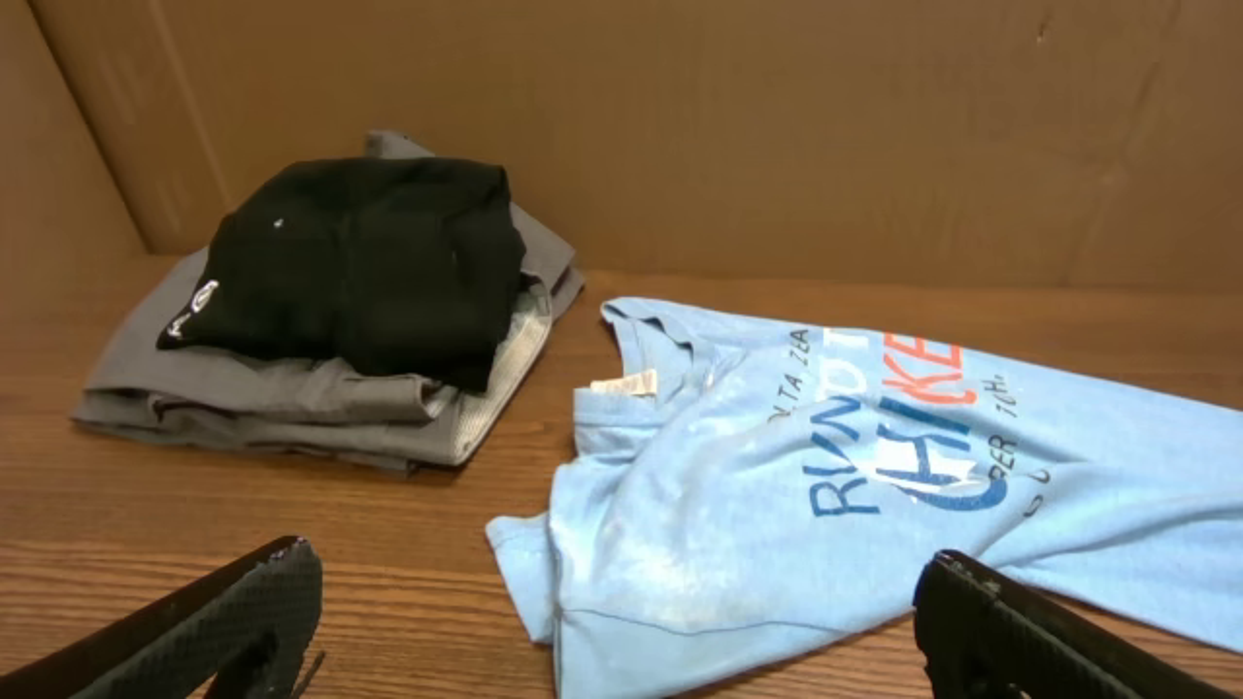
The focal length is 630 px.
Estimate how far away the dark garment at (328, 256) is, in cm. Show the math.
Physical size ≈ 20.2 cm
Edges: (212, 241), (516, 281)
Size in the image = √((516 − 212)² + (281 − 241)²) = 307 px
Distance = focal length × physical size ÷ size in the image = 630 × 20.2 ÷ 307 = 41.5 cm
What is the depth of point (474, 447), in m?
0.37
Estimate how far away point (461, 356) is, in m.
0.37
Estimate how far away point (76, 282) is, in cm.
57.6
